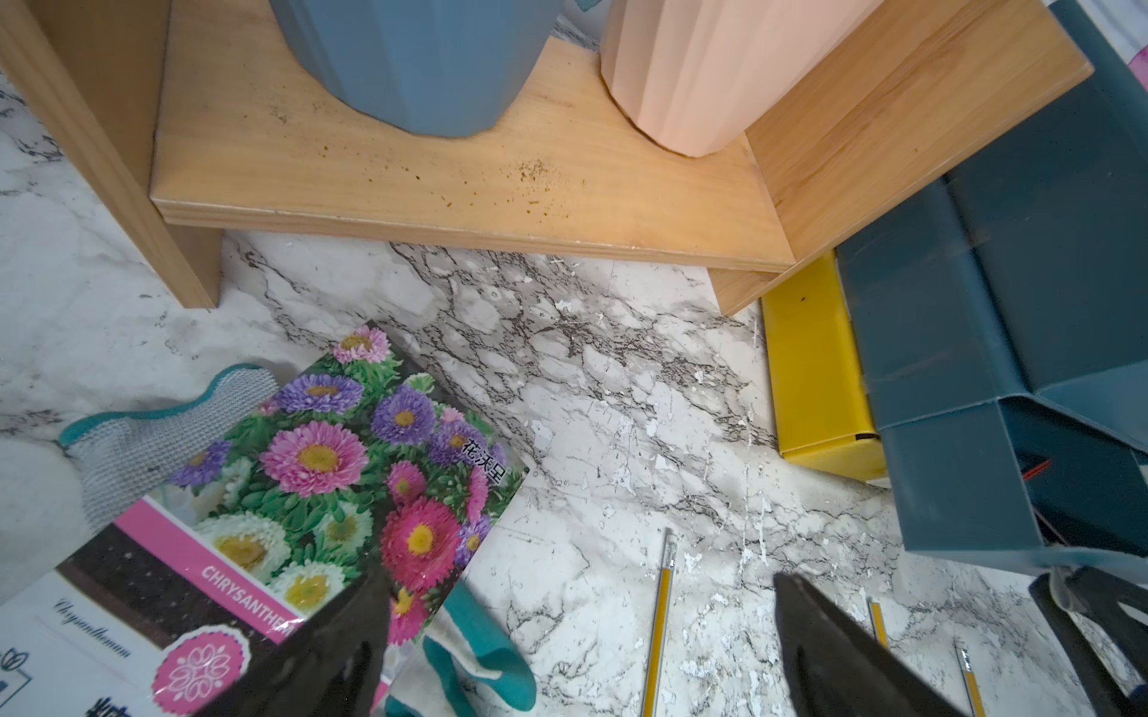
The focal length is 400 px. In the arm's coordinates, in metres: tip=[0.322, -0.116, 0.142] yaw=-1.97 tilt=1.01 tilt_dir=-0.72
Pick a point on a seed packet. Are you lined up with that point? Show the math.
Seed packet: pixel (311, 472)
Where the gripper would land if lowered straight down: (467, 587)
Gap right in the picture: about -0.073 m
Gap up in the picture: about 0.041 m
Picture right, in the arm's axes = (cos(yaw), sin(yaw)) = (cos(-1.97), sin(-1.97)) = (-0.389, -0.921)
Picture up, in the arm's axes = (-sin(yaw), cos(yaw)) = (0.921, -0.389)
Move = gap right * picture right + gap up * picture up = -0.073 * (-0.389, -0.921) + 0.041 * (0.921, -0.389) = (0.066, 0.051) m
Target = tip + move = (0.322, -0.116) + (0.066, 0.051) = (0.388, -0.065) m
Distance to move = sqrt(0.066^2 + 0.051^2) = 0.083 m
Lined up (within 0.02 m)? 0.083 >= 0.02, so no
